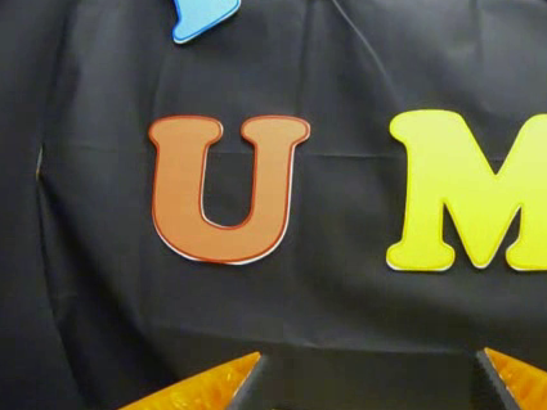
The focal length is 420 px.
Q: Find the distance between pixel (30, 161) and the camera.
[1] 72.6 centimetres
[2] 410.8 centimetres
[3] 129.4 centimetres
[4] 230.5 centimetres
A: [1] 72.6 centimetres
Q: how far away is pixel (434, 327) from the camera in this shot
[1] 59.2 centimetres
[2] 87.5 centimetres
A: [1] 59.2 centimetres
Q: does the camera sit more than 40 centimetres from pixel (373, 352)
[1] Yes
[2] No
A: [1] Yes
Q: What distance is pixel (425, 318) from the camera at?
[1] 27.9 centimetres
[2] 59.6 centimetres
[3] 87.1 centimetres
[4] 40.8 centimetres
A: [2] 59.6 centimetres
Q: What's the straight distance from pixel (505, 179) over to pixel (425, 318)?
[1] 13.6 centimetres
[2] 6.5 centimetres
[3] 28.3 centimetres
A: [3] 28.3 centimetres
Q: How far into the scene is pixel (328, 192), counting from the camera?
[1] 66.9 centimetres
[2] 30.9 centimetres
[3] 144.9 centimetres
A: [1] 66.9 centimetres
